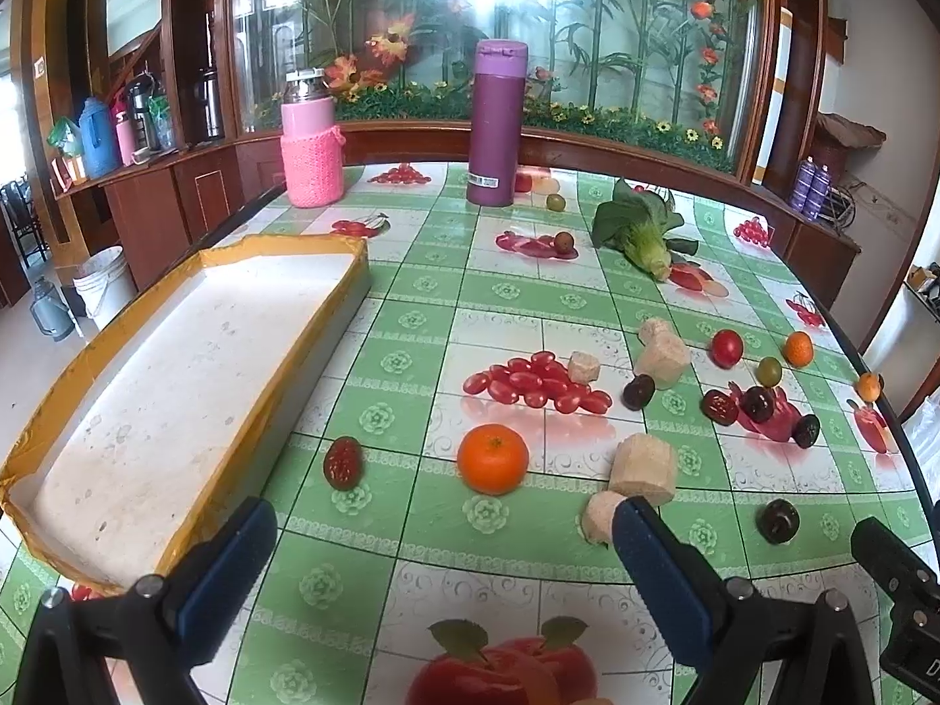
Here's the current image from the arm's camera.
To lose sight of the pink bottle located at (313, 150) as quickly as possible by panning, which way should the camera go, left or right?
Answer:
right
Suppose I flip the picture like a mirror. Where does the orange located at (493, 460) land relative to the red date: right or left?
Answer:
left
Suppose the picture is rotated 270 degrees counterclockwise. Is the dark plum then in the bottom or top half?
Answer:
bottom
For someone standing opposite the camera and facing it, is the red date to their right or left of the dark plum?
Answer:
right
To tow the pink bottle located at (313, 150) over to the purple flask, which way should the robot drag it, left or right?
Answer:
right
